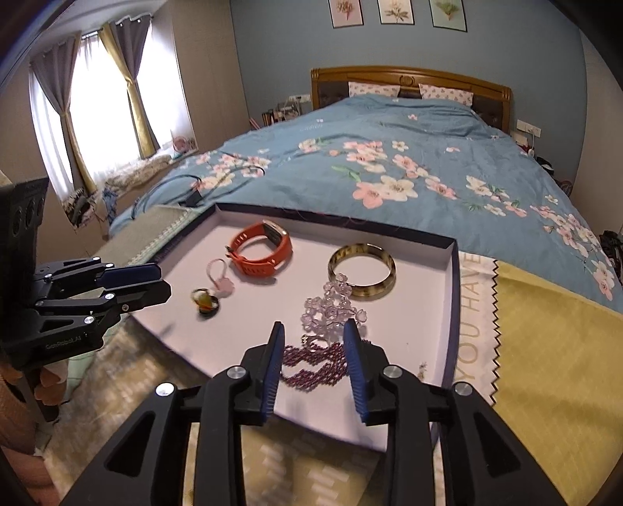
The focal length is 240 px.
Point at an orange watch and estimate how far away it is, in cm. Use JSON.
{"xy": [263, 267], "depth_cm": 21.8}
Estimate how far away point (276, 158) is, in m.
0.83
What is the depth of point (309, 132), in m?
0.88
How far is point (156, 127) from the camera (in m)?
1.77
